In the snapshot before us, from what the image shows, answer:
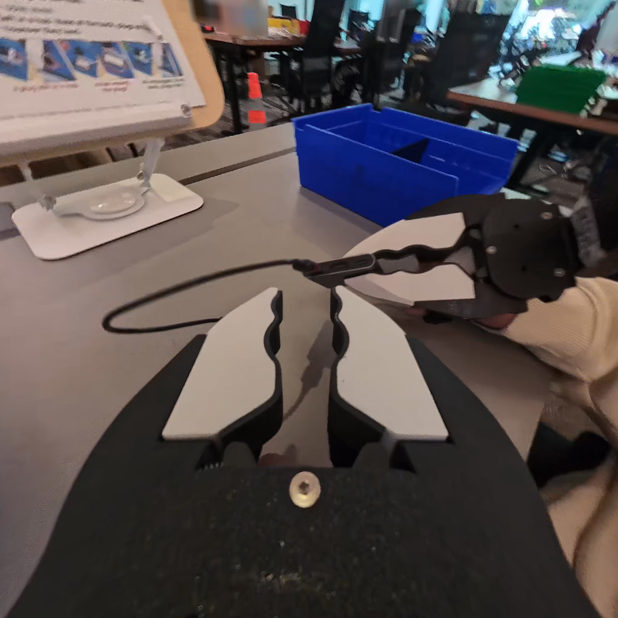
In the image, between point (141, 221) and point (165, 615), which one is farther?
point (141, 221)

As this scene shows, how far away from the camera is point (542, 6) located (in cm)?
372.6

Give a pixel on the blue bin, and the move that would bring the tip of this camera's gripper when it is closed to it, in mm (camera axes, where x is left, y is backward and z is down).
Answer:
(384, 173), offset (-103, -204, -171)

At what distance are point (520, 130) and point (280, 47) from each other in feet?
7.459

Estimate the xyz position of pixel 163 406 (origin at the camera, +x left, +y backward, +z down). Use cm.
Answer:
(3.9, -6.9, 2.6)

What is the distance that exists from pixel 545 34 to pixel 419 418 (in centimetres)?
634.4

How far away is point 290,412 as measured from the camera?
0.690 ft

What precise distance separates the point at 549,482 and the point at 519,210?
1.051 feet

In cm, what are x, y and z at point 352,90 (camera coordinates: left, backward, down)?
(-54.5, -321.4, -271.1)

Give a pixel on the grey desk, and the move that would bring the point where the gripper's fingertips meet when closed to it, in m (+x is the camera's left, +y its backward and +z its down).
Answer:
(83, 368), offset (0.195, -0.083, 0.061)

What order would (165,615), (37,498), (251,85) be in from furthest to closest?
(251,85)
(37,498)
(165,615)

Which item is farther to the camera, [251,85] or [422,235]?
[251,85]

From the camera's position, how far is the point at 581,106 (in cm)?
108.7

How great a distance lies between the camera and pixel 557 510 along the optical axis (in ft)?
0.838

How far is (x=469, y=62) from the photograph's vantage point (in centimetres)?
202.8

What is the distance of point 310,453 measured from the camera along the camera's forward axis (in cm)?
19.1

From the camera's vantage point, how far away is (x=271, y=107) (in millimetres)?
3509

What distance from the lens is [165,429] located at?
0.063m

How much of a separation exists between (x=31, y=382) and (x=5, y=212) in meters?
0.338
